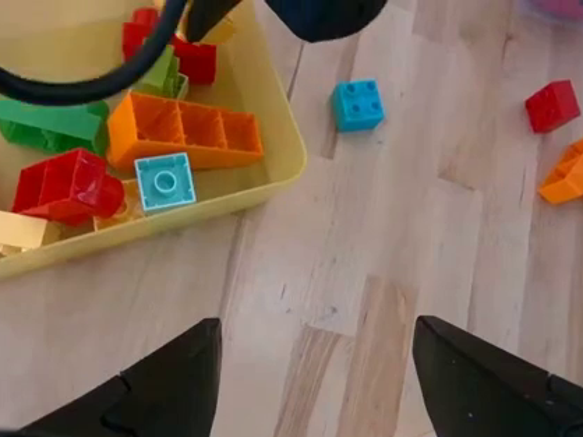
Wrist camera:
To shift a digital zoom from framing the small blue block located at [359, 104] to framing the little red block located at [551, 104], which horizontal direction must the view pan in the image, right or left?
Right
To keep a tool well away from the little red block located at [551, 104], on which side of the small blue block located at [359, 104] should it wait, right or left in the image?
Left
